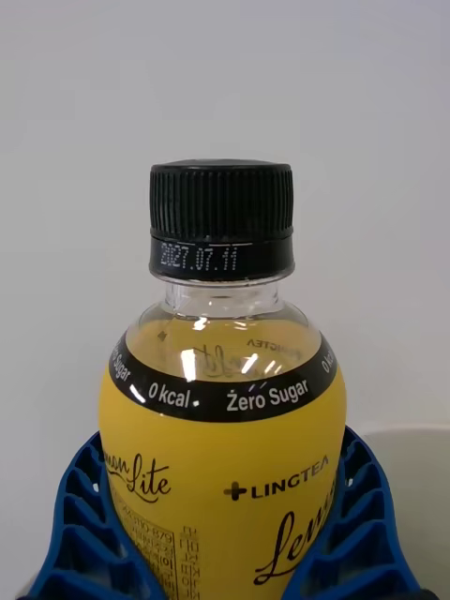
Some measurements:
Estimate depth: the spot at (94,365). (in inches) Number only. 14.7
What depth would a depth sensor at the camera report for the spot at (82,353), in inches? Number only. 14.7
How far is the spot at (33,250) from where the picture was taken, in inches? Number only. 14.8
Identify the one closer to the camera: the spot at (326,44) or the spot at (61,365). spot at (326,44)
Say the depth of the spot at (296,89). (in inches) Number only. 12.8
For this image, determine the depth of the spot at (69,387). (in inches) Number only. 15.0
